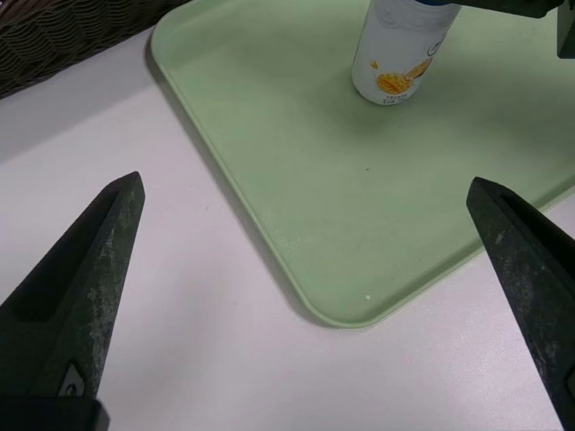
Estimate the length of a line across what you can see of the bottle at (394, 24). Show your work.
Actual size ≈ 4.7 cm
Edges: (366, 15), (443, 41)
Size in the image = √((443 − 366)² + (41 − 15)²) = 81 px
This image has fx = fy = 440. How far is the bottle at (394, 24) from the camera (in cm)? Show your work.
Distance = focal length × actual size / size in the image = 440 × 4.7 / 81 = 25.5 cm
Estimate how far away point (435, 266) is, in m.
0.28
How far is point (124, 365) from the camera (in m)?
0.27
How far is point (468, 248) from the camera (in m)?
0.29
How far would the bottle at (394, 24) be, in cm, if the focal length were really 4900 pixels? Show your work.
Distance = focal length × actual size / size in the image = 4900 × 4.7 / 81 = 284.3 cm
